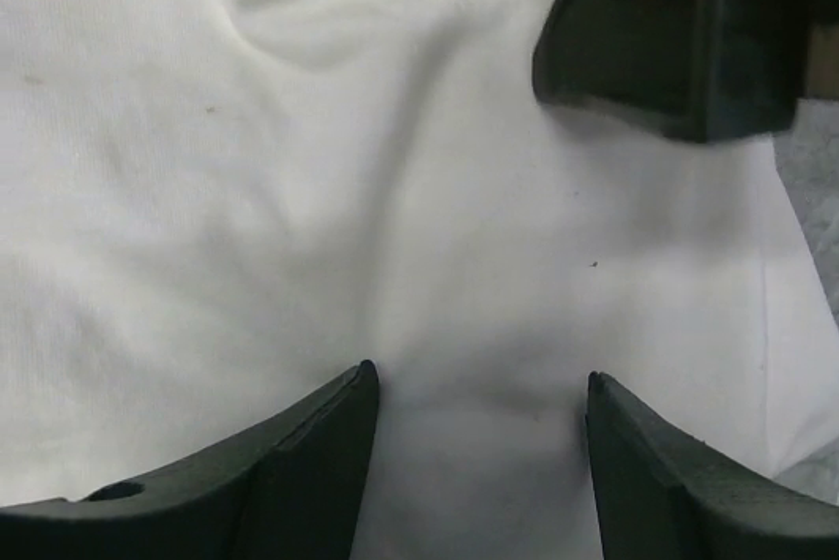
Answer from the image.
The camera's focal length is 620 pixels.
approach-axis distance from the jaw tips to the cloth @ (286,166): 4.3 centimetres.
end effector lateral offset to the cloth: Left 4.8 centimetres.
